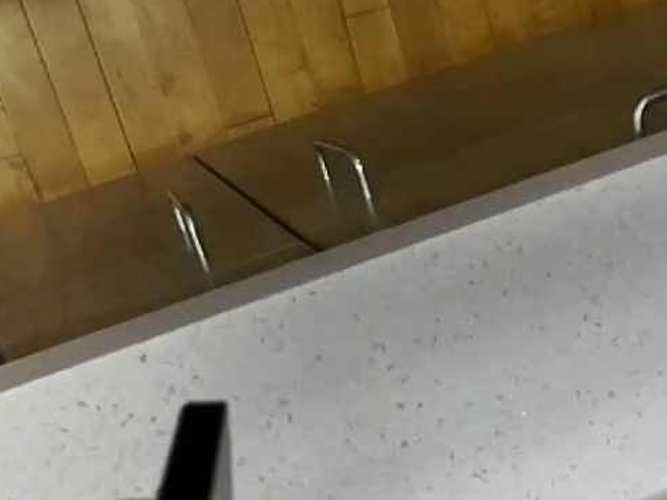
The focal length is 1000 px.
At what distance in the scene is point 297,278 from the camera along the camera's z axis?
0.36 m

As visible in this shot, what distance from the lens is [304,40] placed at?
1.23m

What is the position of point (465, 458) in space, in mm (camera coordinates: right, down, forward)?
(51, 81, 388)

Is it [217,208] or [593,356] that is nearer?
[593,356]

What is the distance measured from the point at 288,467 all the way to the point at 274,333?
0.05m

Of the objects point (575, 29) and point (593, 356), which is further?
point (575, 29)

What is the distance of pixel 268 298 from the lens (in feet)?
1.17

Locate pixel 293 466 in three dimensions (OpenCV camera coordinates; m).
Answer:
(-0.015, 0.081, 0.370)

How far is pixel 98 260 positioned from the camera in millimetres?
686

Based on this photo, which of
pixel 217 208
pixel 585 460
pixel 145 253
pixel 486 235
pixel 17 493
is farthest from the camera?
pixel 217 208

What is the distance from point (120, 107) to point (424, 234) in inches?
34.42

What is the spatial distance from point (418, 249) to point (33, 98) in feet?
2.94

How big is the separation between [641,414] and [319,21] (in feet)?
2.95

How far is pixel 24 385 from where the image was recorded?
340 millimetres

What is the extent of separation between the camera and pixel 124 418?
1.150 feet

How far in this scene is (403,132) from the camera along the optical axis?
0.81m

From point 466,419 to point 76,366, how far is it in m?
0.15

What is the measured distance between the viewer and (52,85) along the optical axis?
1.16m

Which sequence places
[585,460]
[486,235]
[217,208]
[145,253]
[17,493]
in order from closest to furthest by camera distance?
[17,493]
[486,235]
[585,460]
[145,253]
[217,208]

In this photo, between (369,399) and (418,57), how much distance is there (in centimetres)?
94.1

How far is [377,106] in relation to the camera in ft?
3.45

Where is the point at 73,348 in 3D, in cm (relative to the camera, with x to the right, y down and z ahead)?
(-9.4, 3.6, 35.9)

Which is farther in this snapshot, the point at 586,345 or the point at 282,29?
the point at 282,29
